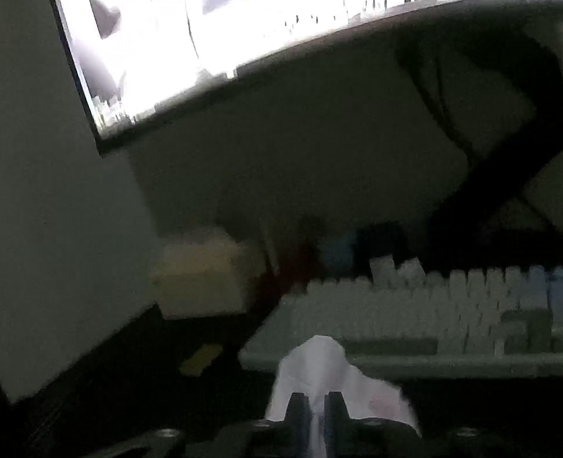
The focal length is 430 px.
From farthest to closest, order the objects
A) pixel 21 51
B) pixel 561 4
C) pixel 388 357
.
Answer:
pixel 21 51, pixel 388 357, pixel 561 4

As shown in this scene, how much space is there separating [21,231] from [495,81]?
969 mm

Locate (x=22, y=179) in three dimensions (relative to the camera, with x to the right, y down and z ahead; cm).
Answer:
(-58.4, -13.2, 84.8)

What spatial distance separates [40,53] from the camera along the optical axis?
77.3 centimetres

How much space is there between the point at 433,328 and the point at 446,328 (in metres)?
0.012

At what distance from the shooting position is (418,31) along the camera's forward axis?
0.284 metres

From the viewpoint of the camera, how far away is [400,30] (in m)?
0.289

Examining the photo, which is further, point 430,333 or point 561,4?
point 430,333

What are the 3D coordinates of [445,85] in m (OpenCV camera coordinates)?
(0.206, -0.191, 0.509)

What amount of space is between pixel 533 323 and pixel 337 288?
218mm

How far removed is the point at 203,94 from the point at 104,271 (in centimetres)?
61.3

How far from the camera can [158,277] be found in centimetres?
59.1

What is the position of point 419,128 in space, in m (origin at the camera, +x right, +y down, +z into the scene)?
(0.180, -0.137, 0.543)

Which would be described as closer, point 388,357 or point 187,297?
point 388,357

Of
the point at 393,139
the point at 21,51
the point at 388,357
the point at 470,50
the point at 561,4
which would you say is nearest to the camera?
the point at 561,4

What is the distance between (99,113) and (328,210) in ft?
1.166

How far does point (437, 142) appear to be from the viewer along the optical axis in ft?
1.763

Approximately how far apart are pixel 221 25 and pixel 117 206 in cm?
55.9

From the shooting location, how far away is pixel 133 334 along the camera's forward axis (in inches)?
23.37

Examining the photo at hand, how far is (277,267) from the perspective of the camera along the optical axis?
56.9 centimetres

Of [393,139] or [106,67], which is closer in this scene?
[106,67]

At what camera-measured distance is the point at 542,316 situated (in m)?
0.304

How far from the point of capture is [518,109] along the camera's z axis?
0.473 m
